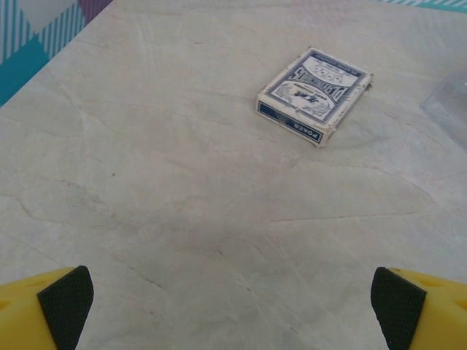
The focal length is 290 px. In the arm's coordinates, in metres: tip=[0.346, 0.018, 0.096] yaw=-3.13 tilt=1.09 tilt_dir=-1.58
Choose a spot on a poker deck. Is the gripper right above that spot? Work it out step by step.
Poker deck: at (313, 92)
Spot straight below the gripper: (226, 325)
Gap right in the picture ≈ 0.072 m
Gap up in the picture ≈ 0.167 m
Picture right, in the arm's axes = (cos(yaw), sin(yaw)) = (cos(-3.13), sin(-3.13)) = (-1.000, -0.012)
Picture up, in the arm's axes = (-sin(yaw), cos(yaw)) = (0.012, -1.000)
Move = gap right × picture right + gap up × picture up = 0.072 × (-1.000, -0.012) + 0.167 × (0.012, -1.000) = (-0.070, -0.168) m
New position = tip + move = (0.346, 0.018) + (-0.070, -0.168) = (0.276, -0.150) m
Length of the move = √((-0.070)² + (-0.168)²) = 0.182 m
Lined up (within 0.02 m)? 0.182 ≥ 0.02, so no
